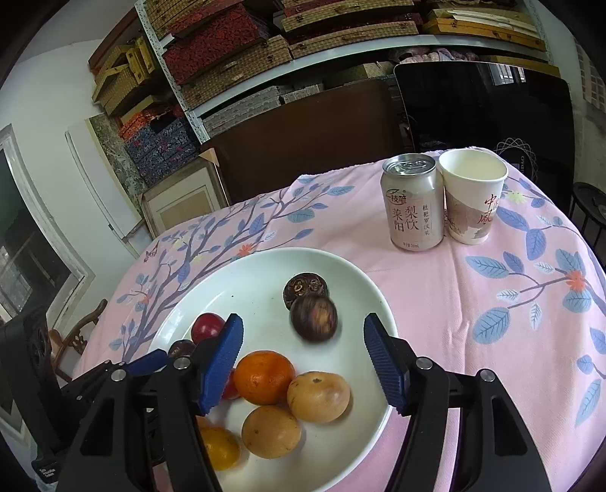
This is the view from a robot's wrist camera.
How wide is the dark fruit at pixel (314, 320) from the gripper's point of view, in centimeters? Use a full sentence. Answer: To grasp the dark fruit at pixel (314, 320), the gripper must open about 4.1 cm.
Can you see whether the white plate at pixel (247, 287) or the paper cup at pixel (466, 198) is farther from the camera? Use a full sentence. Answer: From the camera's viewpoint, the farther of the white plate at pixel (247, 287) and the paper cup at pixel (466, 198) is the white plate.
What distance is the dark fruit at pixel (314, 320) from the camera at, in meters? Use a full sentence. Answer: From where the picture was taken, the dark fruit at pixel (314, 320) is about 0.187 m away.
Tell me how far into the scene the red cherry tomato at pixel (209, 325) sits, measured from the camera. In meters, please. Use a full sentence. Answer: The camera is separated from the red cherry tomato at pixel (209, 325) by 0.207 m.
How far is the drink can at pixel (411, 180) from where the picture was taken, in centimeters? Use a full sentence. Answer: From the viewpoint of this photo, the drink can at pixel (411, 180) is 18.4 cm away.
